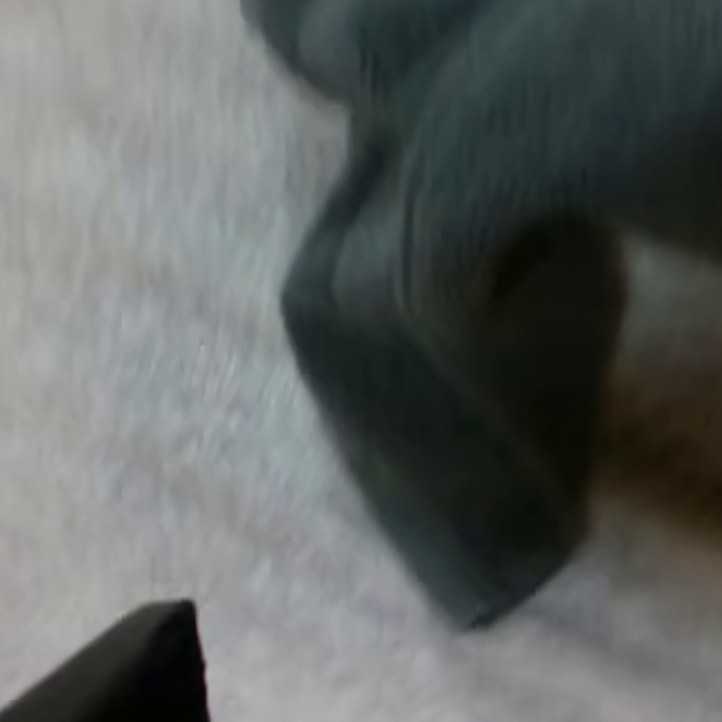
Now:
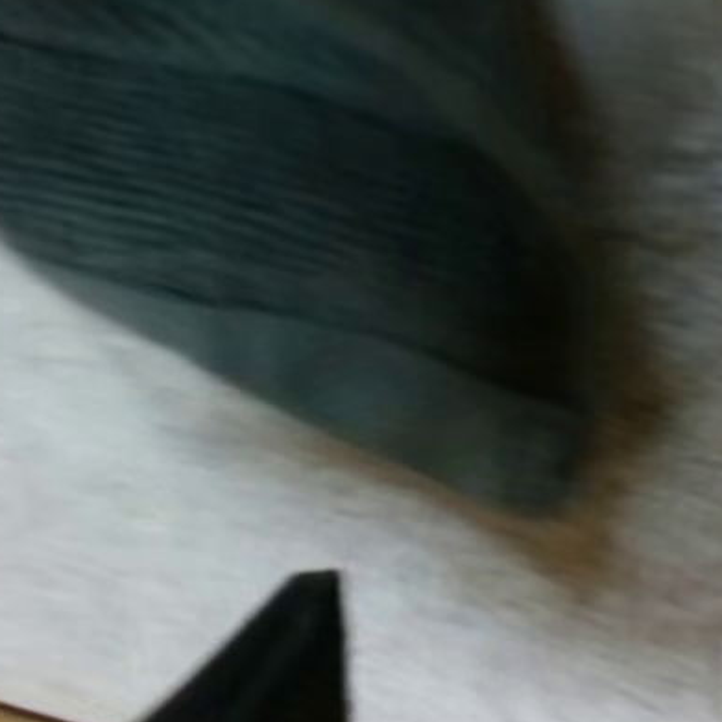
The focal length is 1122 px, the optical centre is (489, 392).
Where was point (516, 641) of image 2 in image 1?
out of view
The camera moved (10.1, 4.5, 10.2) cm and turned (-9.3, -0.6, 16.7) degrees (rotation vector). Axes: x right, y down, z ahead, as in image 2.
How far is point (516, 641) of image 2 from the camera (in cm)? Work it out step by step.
In image 1: out of view, so can't triangulate
Depth by eye ≈ 16.7 cm
